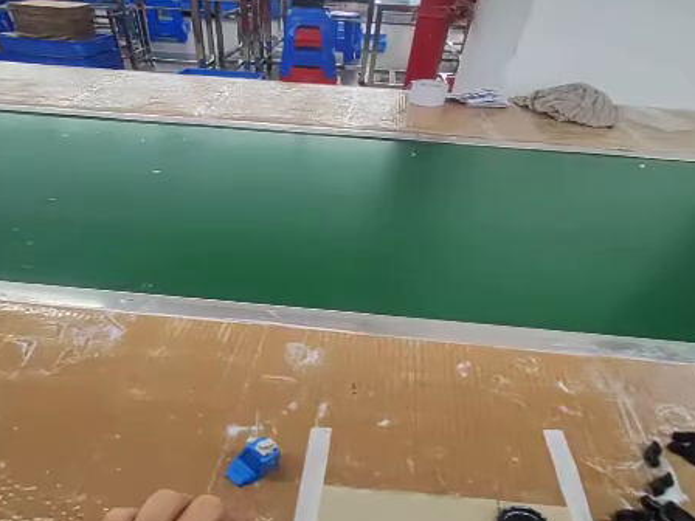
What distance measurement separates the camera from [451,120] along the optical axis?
1.080m

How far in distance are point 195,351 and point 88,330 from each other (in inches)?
4.23

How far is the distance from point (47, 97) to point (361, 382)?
110.1cm

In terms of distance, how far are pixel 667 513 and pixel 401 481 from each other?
176 millimetres

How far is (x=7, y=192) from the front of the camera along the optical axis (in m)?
0.773

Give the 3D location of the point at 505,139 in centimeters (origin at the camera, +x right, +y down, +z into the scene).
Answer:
(31.8, -32.2, 102.4)

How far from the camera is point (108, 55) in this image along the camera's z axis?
3333 millimetres

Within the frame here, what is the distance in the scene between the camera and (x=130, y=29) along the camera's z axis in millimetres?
3551

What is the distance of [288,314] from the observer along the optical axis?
1.601 feet

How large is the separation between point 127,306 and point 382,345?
0.827 feet

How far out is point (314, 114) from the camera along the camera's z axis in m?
1.025

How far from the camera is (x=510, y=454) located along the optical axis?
36.5 cm

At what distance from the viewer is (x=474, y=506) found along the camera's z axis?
329 mm

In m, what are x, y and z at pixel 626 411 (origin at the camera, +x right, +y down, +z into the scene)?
(0.227, 0.163, 0.411)

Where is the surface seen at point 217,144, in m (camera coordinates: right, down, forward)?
(-0.278, -0.324, 1.049)

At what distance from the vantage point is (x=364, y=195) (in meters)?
1.673
